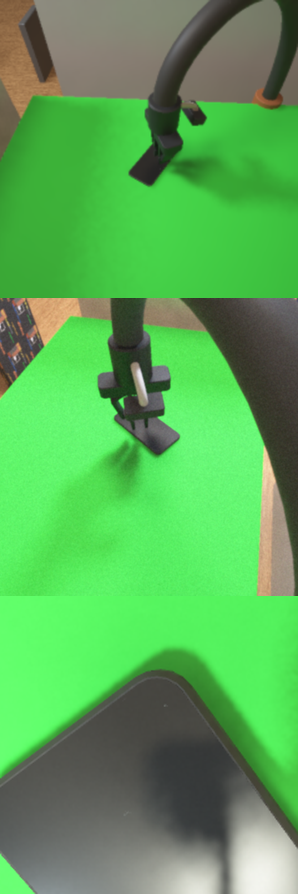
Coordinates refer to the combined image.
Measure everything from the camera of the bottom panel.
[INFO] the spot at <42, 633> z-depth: 150 millimetres
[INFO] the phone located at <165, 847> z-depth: 147 millimetres
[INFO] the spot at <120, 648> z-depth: 147 millimetres
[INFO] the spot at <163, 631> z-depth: 144 millimetres
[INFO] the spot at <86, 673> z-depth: 150 millimetres
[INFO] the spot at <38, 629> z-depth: 150 millimetres
